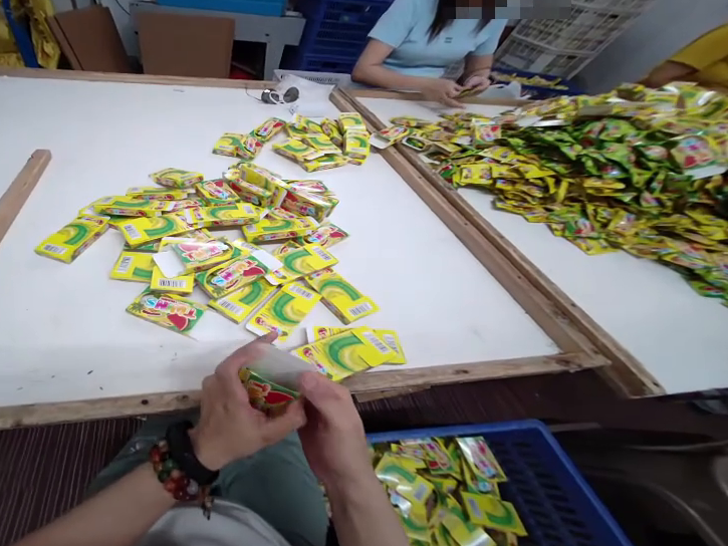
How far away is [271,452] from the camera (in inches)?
18.74

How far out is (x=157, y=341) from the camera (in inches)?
13.31

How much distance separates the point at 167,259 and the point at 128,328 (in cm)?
13.1

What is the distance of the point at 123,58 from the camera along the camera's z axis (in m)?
1.538

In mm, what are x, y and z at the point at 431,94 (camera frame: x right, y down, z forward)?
(205, -774, 1146)

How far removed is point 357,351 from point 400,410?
90.4cm

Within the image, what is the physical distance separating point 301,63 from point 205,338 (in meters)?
2.797

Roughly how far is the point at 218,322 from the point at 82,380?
179mm

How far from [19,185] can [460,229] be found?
2.696ft

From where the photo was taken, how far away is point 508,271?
0.685m

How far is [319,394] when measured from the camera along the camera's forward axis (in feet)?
0.890

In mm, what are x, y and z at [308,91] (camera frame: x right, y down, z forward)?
(-163, -780, 979)

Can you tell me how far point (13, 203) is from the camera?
322 millimetres

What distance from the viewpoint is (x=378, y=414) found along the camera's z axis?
1.136 m

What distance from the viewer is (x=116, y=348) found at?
0.311 m

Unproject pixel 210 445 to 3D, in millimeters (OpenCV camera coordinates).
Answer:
(-128, 200, 260)

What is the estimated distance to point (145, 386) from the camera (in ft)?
1.004

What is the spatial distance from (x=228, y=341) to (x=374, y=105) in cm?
111.1
